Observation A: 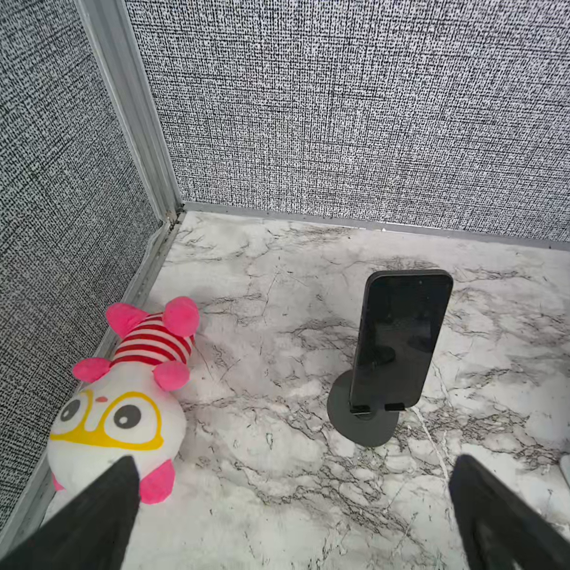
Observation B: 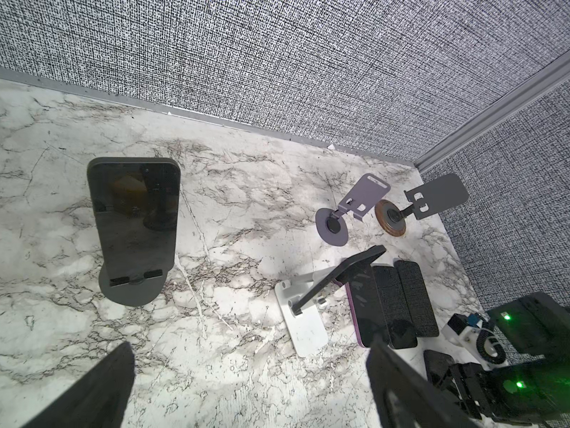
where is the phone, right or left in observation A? Right
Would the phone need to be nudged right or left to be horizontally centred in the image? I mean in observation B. Right
